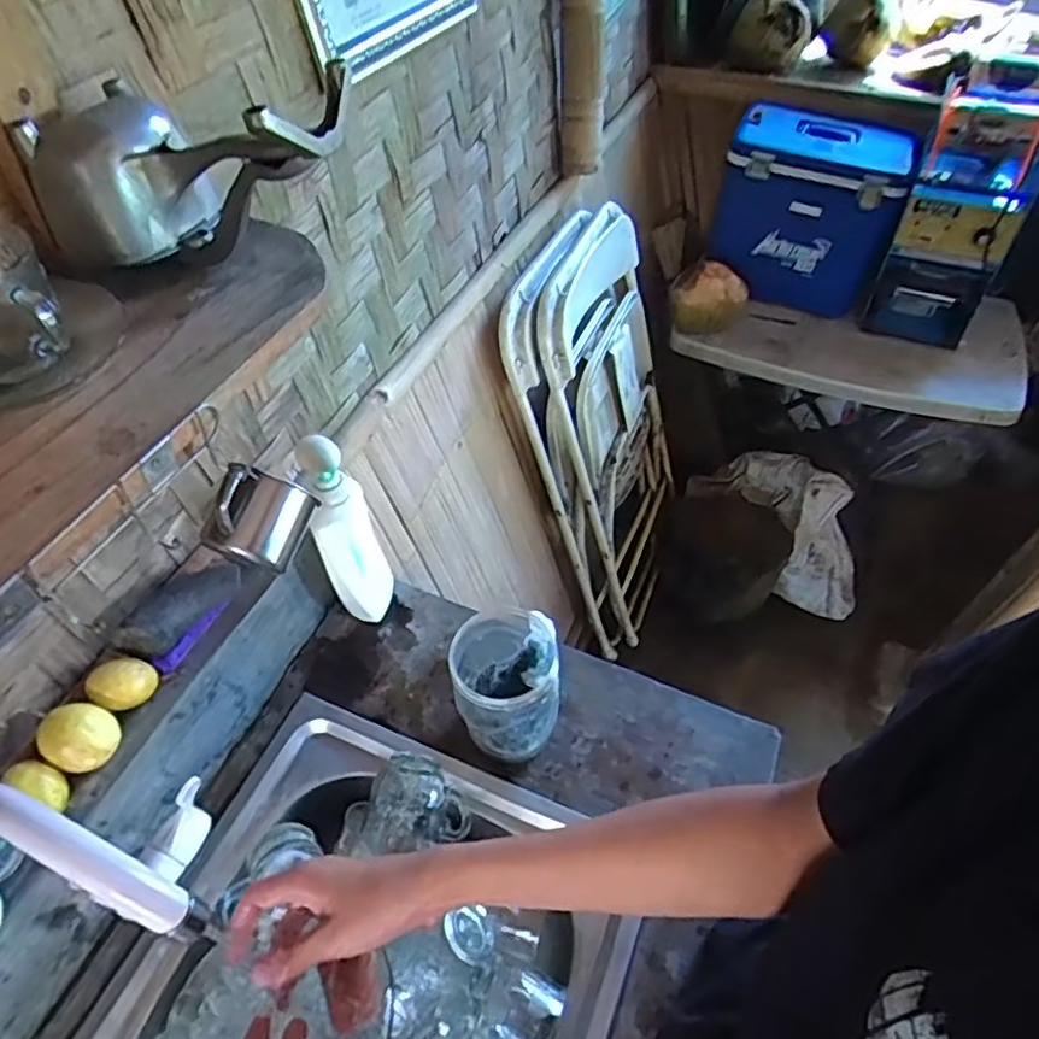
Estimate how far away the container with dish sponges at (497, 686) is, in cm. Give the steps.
Opposite edges: (504, 609), (504, 762)
Real size ≈ 15.0 cm
Size in the image = 762 - 609 = 153 px
Focal length ≈ 710 px
Depth = focal length * real size / size in the image = 710 * 15.0 / 153 = 69.6 cm
